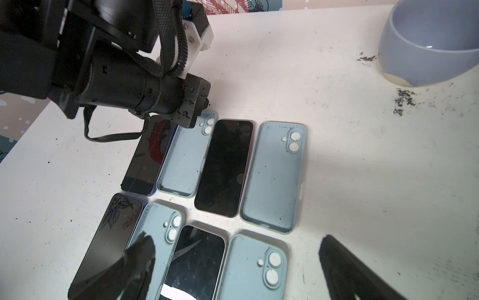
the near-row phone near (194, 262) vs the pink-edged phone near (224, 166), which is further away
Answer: I think the pink-edged phone.
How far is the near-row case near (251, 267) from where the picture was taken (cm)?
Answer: About 21 cm from the camera.
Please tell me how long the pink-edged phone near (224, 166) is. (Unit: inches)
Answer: It's about 6 in long.
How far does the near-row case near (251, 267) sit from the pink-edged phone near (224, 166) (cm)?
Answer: Close to 13 cm.
